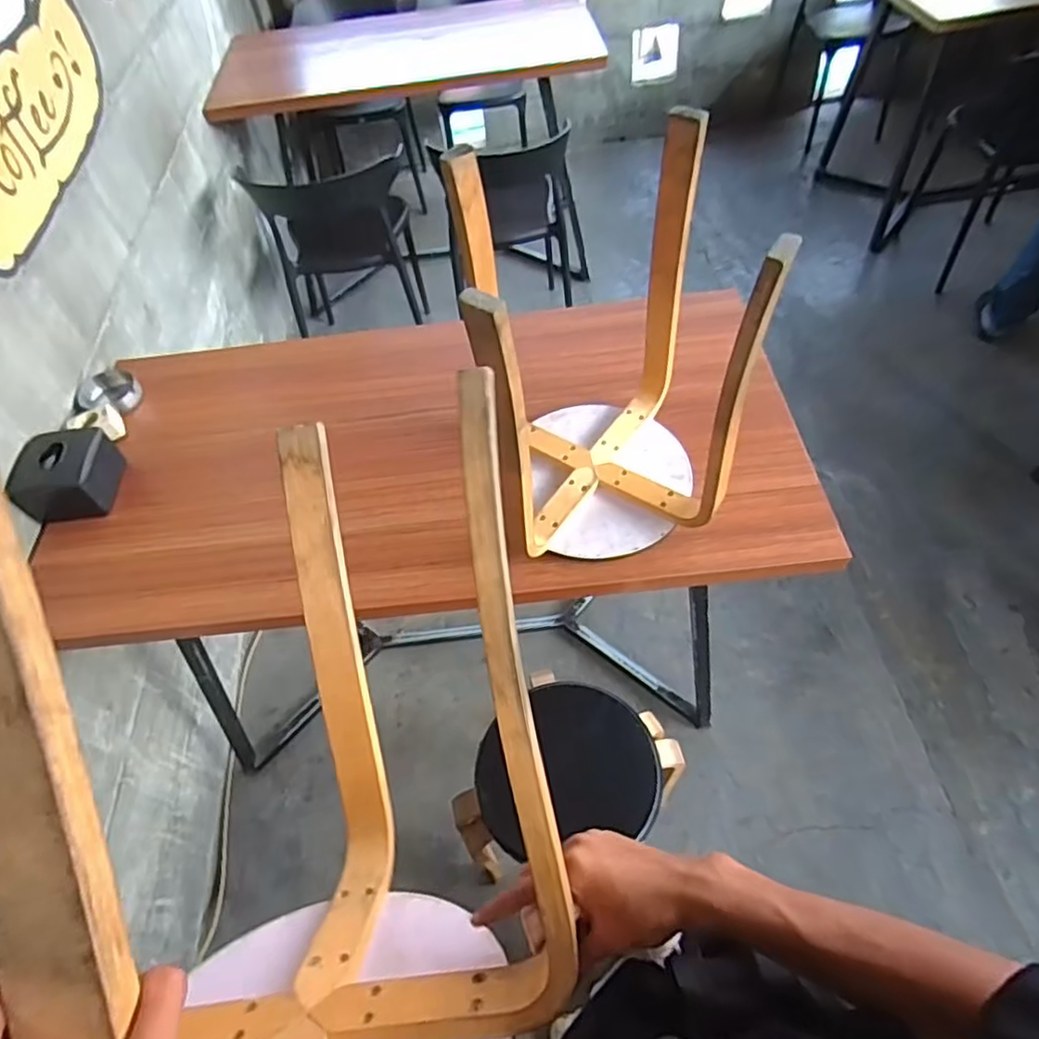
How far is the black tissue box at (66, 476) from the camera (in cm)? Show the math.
Edge pixels: (8, 476), (123, 476)
Real size ≈ 17.9 cm
Size in the image = 123 - 8 = 115 px
Focal length ≈ 650 px
Depth = focal length · real size / size in the image = 650 · 17.9 / 115 = 101.2 cm
